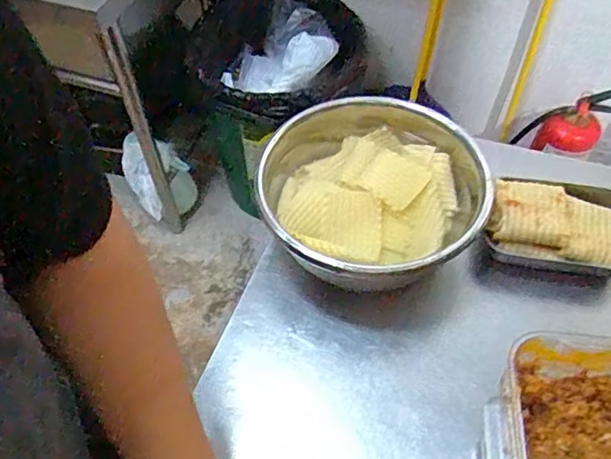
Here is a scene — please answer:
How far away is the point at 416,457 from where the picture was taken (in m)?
0.556

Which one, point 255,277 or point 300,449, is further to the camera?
point 255,277

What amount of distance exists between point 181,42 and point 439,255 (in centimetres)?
119.8

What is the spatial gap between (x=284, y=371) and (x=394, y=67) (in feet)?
3.788

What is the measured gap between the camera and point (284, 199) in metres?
0.685

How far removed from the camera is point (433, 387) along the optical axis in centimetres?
59.9

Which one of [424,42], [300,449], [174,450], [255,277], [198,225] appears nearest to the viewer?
[174,450]

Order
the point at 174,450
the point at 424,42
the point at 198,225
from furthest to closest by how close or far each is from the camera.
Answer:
the point at 198,225 → the point at 424,42 → the point at 174,450

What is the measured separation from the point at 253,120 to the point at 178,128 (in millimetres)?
486

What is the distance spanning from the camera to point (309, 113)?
28.23 inches

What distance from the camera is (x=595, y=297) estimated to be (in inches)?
26.40

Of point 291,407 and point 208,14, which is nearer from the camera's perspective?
point 291,407

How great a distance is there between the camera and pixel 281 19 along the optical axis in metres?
1.461

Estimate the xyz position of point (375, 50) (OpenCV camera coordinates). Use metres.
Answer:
(0.188, -0.481, 1.538)

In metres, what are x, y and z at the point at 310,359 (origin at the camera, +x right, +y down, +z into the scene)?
(0.005, 0.151, 0.625)

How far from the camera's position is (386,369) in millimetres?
614

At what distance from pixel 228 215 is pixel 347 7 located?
654 mm

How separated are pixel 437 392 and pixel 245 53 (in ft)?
3.738

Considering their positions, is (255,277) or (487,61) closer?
(255,277)

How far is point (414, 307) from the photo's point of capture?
0.658m

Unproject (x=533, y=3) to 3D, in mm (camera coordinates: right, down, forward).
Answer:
(561, -555, 1434)

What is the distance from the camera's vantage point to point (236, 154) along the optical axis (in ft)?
5.413

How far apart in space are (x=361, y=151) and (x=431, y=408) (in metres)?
0.335
